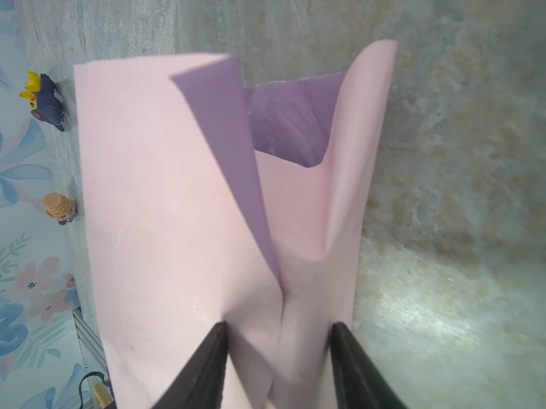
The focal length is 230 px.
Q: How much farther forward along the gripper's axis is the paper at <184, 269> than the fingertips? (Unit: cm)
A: roughly 1.0 centimeters
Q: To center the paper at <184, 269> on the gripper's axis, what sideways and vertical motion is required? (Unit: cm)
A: 3.7 centimeters to the left, then 2.4 centimeters up
